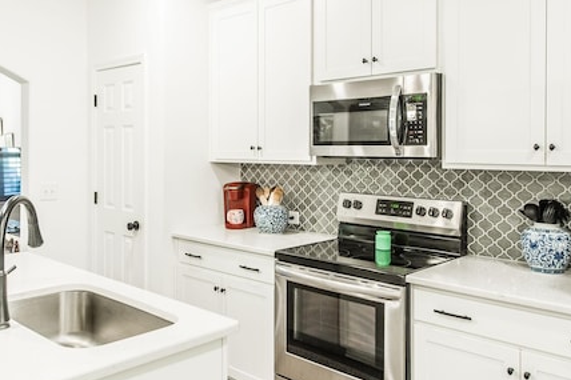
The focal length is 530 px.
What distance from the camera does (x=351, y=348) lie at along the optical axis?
2.55 metres

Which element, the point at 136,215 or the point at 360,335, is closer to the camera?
the point at 360,335

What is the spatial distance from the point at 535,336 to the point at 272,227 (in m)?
1.68

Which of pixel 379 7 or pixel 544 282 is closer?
pixel 544 282

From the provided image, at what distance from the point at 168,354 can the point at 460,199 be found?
185cm

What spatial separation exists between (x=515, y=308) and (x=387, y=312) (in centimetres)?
52

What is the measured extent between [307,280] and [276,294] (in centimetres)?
24

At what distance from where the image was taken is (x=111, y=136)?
375 centimetres

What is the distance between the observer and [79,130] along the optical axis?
3.93 m

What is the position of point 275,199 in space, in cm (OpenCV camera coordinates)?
(-7, 6, 349)

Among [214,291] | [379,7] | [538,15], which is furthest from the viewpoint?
[214,291]

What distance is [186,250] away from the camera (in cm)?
341

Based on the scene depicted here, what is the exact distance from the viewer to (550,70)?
223cm

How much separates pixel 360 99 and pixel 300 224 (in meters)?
1.08

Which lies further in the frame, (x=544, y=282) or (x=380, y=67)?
(x=380, y=67)

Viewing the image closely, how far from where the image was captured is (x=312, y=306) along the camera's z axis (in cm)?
269

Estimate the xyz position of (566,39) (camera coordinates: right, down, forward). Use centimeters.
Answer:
(113, -61, 218)

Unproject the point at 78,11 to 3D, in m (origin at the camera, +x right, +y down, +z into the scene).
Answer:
(-1.58, -1.36, 3.88)

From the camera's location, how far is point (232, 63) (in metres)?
3.44

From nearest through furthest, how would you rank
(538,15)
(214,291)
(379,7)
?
1. (538,15)
2. (379,7)
3. (214,291)

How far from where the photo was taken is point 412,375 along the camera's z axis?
2.39 m

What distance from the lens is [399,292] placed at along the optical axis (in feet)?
7.73

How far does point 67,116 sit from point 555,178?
3.20m
